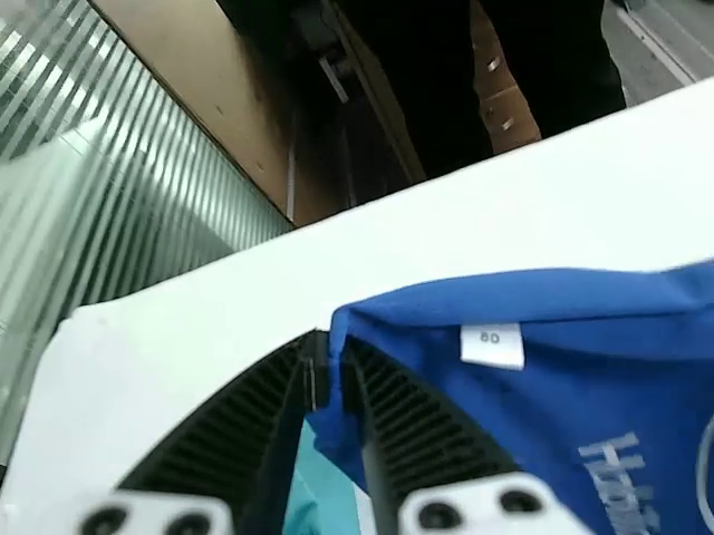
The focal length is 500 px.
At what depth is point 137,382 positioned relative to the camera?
0.494 metres

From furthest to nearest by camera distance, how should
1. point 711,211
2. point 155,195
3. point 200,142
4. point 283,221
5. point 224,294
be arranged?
point 283,221
point 200,142
point 155,195
point 224,294
point 711,211

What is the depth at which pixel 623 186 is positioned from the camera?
1.308ft

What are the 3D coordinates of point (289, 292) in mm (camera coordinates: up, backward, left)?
(-25, -479, 64)

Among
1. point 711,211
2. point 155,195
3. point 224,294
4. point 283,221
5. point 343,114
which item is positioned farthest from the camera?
point 343,114

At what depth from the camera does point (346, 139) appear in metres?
1.712

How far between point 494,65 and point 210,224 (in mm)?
730

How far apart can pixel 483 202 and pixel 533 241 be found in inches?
2.50

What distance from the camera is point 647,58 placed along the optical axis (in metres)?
1.450

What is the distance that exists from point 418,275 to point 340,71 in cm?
144.6

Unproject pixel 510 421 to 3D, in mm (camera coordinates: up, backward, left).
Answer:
(-46, -150, -46)

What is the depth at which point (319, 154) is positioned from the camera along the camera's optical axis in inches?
62.54

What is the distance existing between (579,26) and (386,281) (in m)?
0.599

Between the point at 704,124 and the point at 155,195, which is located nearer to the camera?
the point at 704,124

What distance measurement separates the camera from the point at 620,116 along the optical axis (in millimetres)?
439

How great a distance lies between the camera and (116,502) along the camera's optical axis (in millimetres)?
72

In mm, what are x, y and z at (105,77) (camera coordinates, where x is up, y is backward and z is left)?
(323, -863, 429)

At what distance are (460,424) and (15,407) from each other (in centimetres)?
61.9

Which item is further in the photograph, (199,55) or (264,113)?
(264,113)

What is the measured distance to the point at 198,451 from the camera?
8.7cm

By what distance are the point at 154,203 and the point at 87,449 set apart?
0.495 meters

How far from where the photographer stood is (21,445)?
1.672ft

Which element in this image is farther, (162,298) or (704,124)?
(162,298)
